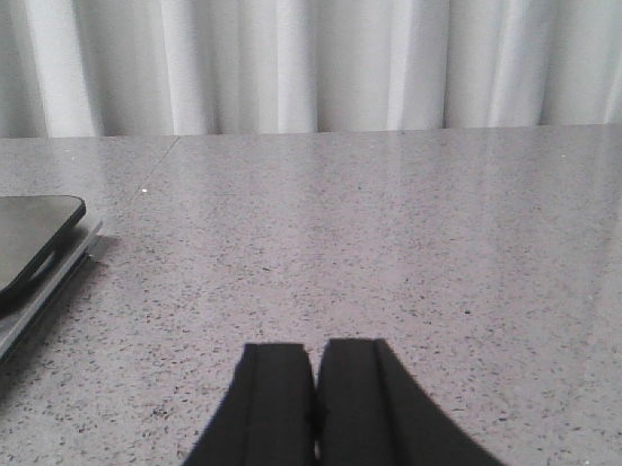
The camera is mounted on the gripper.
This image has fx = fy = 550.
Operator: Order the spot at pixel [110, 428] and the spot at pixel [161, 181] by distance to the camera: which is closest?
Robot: the spot at pixel [110, 428]
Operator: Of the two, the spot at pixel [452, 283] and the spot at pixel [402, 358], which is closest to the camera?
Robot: the spot at pixel [402, 358]
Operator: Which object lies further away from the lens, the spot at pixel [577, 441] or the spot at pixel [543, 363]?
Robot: the spot at pixel [543, 363]
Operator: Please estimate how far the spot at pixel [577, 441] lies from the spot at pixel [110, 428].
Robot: 189 mm
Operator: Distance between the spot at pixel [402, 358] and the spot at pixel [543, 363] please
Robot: 66 mm
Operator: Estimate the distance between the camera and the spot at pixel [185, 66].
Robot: 650 mm
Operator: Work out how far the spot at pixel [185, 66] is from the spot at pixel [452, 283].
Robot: 450 mm
